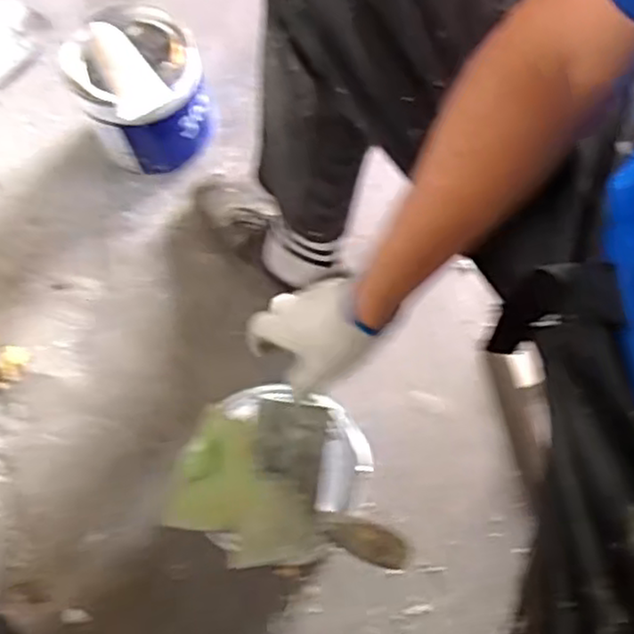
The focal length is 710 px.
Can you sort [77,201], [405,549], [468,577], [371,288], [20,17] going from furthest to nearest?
[20,17] > [77,201] > [468,577] > [405,549] > [371,288]

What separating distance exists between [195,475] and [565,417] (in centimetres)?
33.7

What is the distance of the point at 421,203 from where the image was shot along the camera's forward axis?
1.534ft

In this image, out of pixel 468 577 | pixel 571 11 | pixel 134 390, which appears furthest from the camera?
pixel 134 390

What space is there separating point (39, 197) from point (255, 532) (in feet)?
1.80

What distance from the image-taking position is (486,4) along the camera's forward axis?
0.46 m

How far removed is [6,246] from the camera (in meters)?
0.91

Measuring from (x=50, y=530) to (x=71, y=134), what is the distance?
1.659ft

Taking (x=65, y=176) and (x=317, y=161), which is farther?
(x=65, y=176)

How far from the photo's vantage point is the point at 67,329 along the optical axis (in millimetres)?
867

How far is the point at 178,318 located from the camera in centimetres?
86.6

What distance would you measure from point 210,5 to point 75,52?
234 millimetres

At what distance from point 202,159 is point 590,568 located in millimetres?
704

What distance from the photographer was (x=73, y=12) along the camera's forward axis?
3.380ft

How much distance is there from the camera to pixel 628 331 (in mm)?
381

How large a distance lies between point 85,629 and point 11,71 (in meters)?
0.73

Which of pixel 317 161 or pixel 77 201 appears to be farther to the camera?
pixel 77 201

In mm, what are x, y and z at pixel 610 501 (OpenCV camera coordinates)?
(166, 104, 400)

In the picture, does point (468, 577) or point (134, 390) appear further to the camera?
point (134, 390)

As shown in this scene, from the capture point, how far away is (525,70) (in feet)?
1.25

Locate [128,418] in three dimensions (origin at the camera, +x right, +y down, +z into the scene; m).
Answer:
(-0.210, 0.112, 0.830)

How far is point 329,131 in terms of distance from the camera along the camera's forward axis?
0.60 m

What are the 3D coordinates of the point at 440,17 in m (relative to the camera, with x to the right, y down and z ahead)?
(0.085, -0.206, 0.468)
